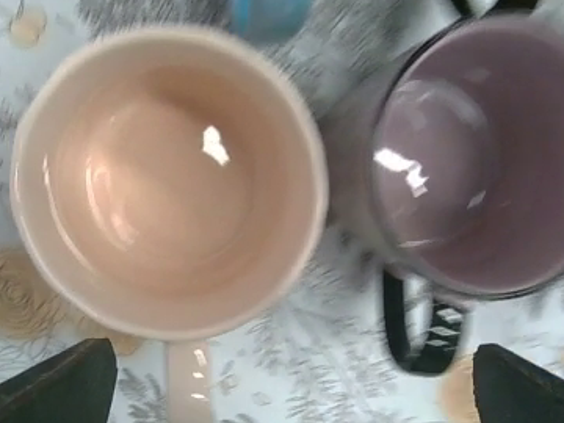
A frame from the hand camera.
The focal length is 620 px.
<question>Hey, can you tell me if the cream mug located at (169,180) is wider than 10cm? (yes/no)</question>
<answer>No</answer>
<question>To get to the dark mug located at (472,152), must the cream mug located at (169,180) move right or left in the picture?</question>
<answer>Right</answer>
